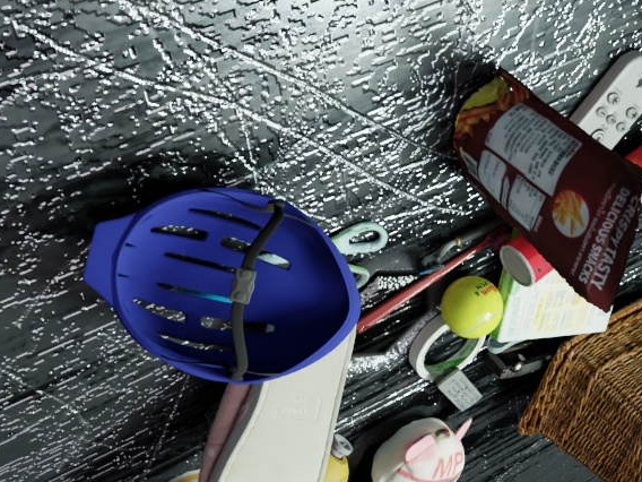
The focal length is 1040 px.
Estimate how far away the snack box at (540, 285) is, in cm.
115.5
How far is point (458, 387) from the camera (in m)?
1.203
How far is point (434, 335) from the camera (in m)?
1.144
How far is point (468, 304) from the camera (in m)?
1.056
